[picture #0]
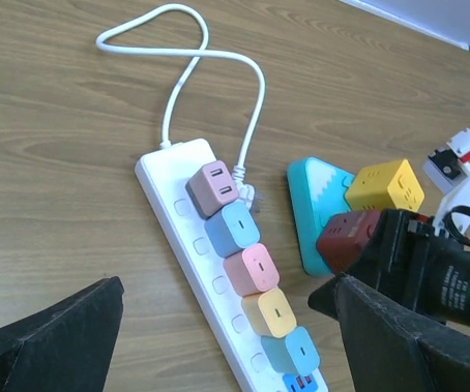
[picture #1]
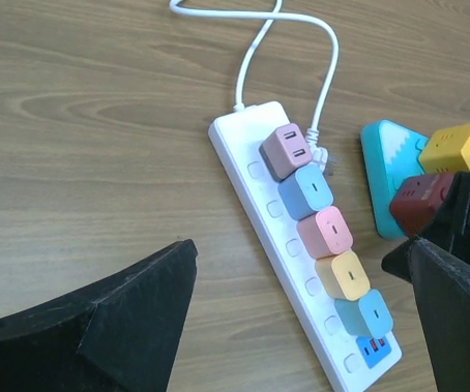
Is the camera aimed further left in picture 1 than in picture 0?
yes
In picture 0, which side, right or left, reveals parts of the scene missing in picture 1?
right
